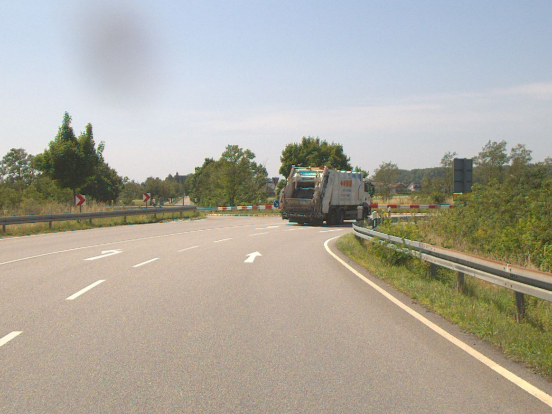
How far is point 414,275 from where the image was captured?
14764 millimetres

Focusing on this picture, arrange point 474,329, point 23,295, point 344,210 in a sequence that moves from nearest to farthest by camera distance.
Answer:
point 474,329
point 23,295
point 344,210

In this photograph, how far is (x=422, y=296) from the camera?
12577 mm

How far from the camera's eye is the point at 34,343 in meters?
8.22

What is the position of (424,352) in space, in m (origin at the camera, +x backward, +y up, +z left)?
(-8.04, -1.45, -1.54)

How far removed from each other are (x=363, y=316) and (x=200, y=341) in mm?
2979

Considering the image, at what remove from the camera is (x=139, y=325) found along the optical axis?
937cm

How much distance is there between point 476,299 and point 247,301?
346 centimetres

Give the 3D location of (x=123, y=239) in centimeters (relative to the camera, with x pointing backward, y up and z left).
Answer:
(-2990, -122, 597)

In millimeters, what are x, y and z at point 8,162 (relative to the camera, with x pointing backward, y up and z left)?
(-77835, 4319, 27379)

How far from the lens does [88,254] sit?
2204 cm

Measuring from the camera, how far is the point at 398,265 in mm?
18233

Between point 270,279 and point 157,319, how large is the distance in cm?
554

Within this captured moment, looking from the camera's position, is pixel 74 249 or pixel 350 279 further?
pixel 74 249

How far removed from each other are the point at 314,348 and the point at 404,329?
175cm

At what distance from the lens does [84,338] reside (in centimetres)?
851

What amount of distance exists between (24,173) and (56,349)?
74.7 metres

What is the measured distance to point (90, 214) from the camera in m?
38.4

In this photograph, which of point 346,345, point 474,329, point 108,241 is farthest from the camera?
point 108,241

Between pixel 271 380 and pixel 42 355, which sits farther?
pixel 42 355

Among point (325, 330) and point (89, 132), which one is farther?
point (89, 132)

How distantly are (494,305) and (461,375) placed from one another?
398 centimetres

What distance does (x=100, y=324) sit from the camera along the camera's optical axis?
370 inches
